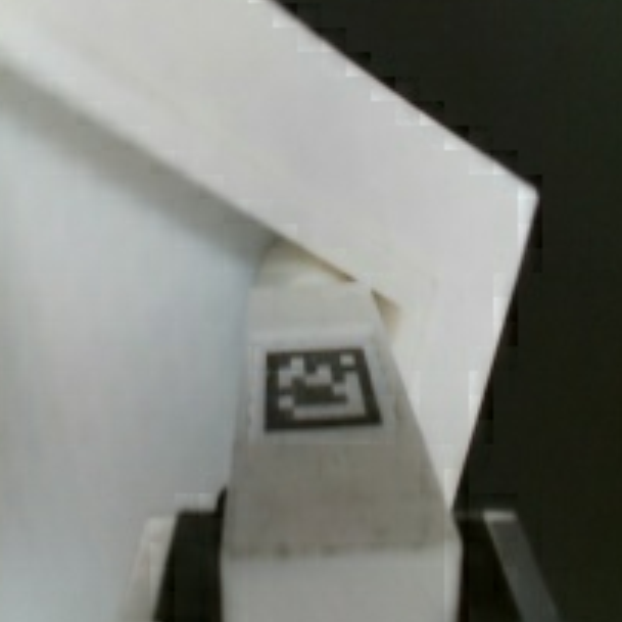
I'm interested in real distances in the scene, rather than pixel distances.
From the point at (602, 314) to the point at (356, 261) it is 4 inches.
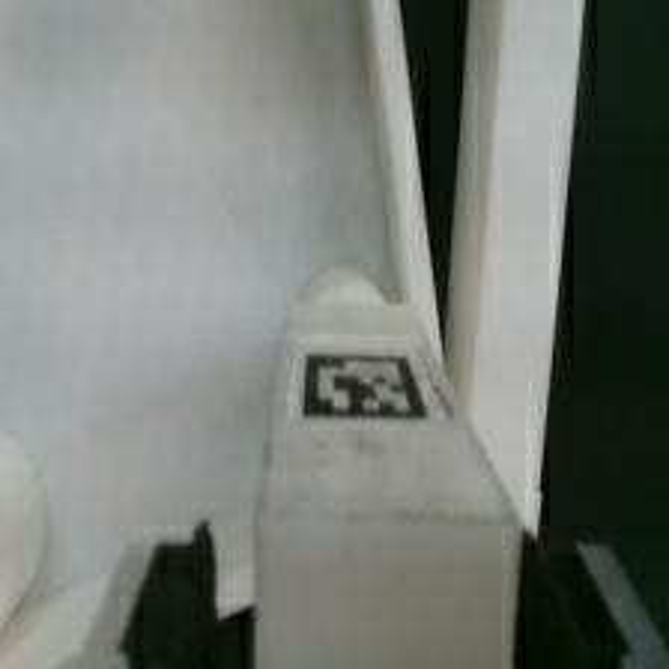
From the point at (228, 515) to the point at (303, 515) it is 4 inches.
